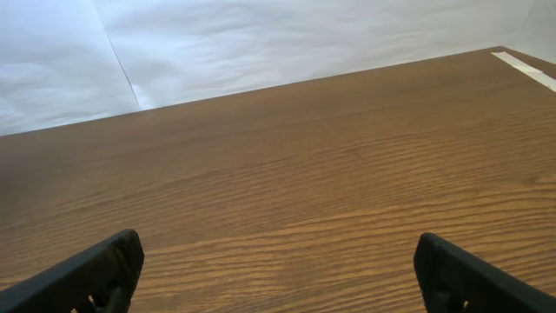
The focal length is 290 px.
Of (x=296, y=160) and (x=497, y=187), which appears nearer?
(x=497, y=187)

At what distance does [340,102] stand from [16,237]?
0.510 meters

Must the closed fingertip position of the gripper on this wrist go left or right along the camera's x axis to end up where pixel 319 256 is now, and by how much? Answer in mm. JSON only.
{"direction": "right", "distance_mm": 40}

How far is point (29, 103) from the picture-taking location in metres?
0.576

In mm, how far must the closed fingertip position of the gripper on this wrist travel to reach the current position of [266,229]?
210

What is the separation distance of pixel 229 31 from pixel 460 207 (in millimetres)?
478

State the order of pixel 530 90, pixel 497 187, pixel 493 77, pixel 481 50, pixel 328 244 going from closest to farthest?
pixel 328 244, pixel 497 187, pixel 530 90, pixel 493 77, pixel 481 50

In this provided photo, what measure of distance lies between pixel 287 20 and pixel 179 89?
0.849ft

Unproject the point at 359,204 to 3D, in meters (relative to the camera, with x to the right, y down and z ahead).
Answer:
(0.091, 0.050, 0.314)

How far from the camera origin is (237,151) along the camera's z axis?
1.421 feet

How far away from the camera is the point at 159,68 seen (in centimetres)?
56.6

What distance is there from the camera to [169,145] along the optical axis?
1.563 feet

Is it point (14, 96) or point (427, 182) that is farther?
point (14, 96)

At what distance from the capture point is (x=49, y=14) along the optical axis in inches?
19.44

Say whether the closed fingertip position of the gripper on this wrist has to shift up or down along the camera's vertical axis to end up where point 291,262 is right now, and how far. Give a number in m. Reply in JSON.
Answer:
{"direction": "down", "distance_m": 0.067}

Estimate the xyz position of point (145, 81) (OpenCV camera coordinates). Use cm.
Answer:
(-26.8, -15.9, 57.8)

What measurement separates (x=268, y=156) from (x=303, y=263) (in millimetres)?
182

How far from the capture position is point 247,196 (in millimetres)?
350

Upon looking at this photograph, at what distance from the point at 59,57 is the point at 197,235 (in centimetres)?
48.0

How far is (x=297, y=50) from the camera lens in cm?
57.8

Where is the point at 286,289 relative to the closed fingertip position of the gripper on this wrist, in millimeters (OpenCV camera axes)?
(8, 83, 148)

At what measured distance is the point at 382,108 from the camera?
0.478 meters

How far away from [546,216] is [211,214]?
34.0 cm

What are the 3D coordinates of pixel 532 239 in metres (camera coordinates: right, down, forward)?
(0.229, 0.071, 0.252)

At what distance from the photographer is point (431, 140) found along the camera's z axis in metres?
0.389

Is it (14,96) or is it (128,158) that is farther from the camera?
(14,96)

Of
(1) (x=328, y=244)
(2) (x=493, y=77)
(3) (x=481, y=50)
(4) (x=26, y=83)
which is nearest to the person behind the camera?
(1) (x=328, y=244)
